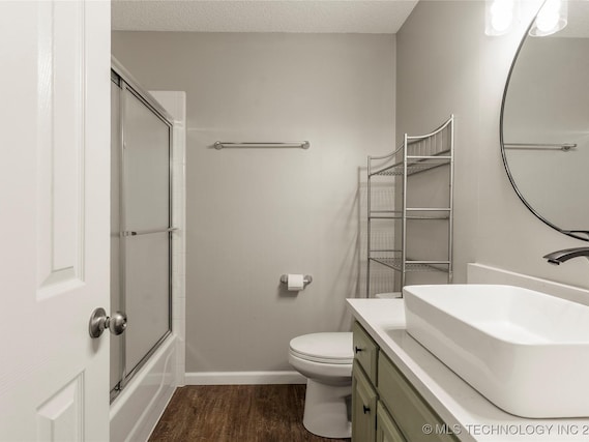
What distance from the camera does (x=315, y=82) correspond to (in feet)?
7.64

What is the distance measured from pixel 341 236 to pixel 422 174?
0.68 m

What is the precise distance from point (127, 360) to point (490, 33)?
197 centimetres

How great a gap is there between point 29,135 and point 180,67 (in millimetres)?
2036

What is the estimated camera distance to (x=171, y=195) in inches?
86.0

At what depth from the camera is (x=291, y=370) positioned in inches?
91.7

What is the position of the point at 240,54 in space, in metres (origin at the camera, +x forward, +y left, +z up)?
(2.30, 0.37, 1.13)

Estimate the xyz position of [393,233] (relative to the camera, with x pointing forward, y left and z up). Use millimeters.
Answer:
(2368, -675, -85)

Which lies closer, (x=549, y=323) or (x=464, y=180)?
(x=549, y=323)

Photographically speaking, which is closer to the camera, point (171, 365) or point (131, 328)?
point (131, 328)

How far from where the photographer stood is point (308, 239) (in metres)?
2.33

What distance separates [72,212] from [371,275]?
202 centimetres

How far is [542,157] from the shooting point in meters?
1.07

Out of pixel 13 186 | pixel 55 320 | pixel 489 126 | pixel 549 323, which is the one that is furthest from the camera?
pixel 489 126

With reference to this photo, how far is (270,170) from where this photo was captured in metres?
2.31

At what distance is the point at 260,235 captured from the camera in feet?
7.59

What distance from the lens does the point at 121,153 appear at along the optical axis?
1434mm

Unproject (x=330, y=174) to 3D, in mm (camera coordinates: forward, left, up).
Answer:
(2340, -243, 317)

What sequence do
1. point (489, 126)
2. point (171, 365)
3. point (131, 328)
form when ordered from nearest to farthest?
point (489, 126), point (131, 328), point (171, 365)

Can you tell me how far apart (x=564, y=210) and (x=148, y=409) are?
194 cm

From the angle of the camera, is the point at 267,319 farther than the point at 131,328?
Yes

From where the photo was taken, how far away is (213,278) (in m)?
2.30

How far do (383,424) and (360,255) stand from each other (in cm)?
148
